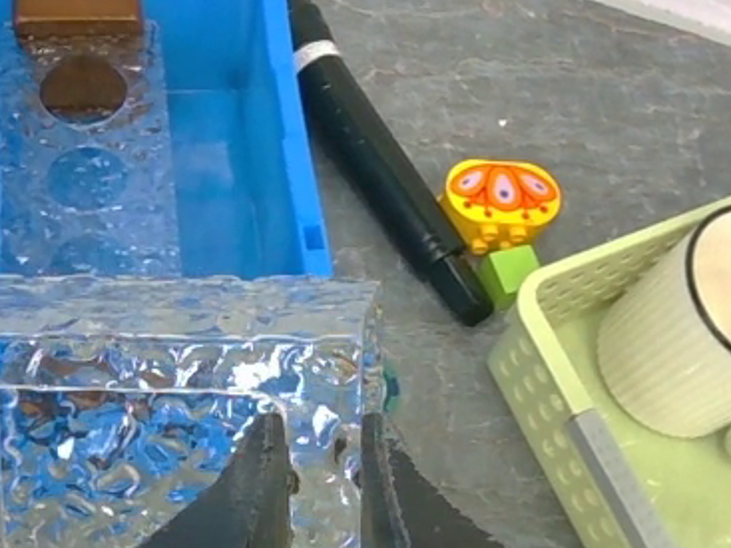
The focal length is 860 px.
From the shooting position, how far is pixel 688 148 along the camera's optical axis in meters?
0.548

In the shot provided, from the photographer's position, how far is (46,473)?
0.159m

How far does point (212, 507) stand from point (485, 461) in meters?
0.347

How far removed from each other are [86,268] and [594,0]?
0.399m

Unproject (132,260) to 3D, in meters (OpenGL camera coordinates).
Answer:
(-0.100, 0.006, -0.365)

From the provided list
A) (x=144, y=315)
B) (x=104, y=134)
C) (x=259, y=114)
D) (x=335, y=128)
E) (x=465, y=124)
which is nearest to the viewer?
(x=144, y=315)

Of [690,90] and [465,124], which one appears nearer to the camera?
[465,124]

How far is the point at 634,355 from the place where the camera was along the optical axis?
42.2 centimetres

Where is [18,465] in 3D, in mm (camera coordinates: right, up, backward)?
(-66, -36, -159)

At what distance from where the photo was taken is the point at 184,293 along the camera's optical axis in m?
0.168

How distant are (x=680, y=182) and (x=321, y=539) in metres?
0.450

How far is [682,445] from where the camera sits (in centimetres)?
44.9

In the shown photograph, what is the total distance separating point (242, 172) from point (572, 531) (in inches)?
9.90

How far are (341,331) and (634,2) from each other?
0.532 m

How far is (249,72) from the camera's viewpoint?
0.441m

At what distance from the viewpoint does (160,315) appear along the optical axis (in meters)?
0.151

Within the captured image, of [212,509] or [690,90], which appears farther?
[690,90]

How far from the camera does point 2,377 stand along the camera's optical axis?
141mm

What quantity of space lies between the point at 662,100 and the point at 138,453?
0.486 meters

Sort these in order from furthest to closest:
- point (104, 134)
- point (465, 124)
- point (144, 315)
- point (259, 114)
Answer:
point (465, 124) → point (259, 114) → point (104, 134) → point (144, 315)

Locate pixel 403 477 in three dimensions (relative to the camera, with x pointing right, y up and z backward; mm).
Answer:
(5, -26, -108)

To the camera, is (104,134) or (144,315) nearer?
(144,315)

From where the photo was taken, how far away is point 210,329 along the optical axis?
144mm
